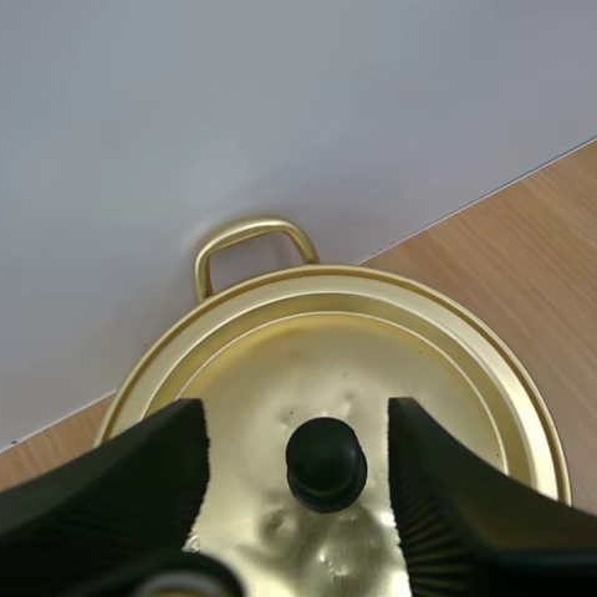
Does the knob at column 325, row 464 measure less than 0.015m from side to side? no
